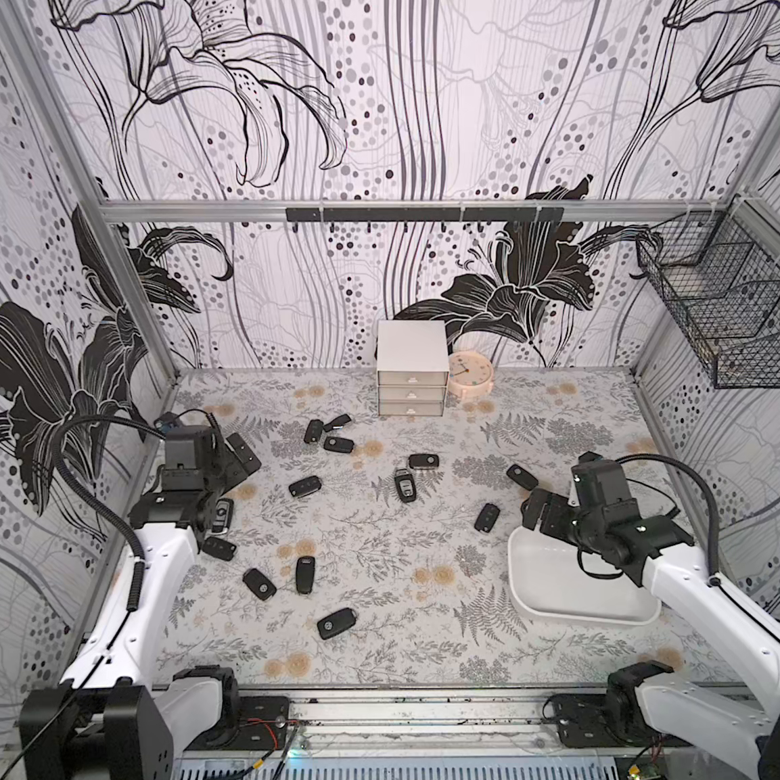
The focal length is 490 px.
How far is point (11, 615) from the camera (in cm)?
75.6
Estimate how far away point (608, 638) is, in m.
0.828
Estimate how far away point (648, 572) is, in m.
0.561
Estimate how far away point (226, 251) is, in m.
1.022
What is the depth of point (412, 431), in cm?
112.0
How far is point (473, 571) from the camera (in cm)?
90.8
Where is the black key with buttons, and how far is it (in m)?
(312, 484), 1.019 m
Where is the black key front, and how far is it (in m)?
(333, 624), 0.835 m
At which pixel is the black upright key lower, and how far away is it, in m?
(305, 565), 0.903 m
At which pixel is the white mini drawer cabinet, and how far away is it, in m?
(413, 354), 1.069 m
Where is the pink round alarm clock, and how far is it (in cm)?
(469, 371), 119.5 cm
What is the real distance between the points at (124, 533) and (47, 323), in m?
0.489
